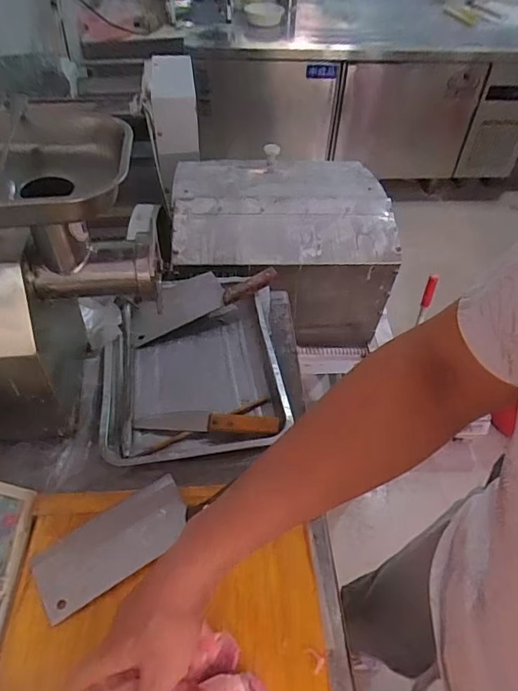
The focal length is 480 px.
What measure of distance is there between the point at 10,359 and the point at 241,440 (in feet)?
1.123

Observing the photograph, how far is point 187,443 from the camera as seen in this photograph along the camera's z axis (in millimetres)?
747

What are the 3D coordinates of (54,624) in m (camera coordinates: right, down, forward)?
(-0.231, 0.315, 0.544)

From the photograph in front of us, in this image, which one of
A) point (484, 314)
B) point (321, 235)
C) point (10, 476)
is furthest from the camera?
point (321, 235)

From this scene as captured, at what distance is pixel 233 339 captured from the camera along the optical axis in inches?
36.41

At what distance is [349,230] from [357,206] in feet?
0.275

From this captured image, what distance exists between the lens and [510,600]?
34.9 centimetres

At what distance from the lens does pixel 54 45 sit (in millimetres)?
1771

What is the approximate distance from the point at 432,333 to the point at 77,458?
0.553 metres

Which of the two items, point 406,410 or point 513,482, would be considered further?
point 406,410

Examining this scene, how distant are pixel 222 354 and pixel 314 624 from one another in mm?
482

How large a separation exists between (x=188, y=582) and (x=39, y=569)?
0.309 m

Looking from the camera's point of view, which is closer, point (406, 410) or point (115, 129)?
point (406, 410)

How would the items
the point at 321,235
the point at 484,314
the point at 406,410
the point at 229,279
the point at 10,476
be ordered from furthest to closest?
the point at 321,235, the point at 229,279, the point at 10,476, the point at 406,410, the point at 484,314

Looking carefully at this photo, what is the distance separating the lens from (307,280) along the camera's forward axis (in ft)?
3.858

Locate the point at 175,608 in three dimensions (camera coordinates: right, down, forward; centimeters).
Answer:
(-6.2, 19.3, 35.3)

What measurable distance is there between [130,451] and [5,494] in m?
0.172

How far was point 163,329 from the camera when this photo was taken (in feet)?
3.005

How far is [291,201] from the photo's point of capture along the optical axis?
1167 millimetres

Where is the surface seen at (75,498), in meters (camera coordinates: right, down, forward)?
(-0.249, 0.207, 0.652)

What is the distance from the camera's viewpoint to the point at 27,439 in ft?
2.386

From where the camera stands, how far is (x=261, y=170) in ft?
4.396
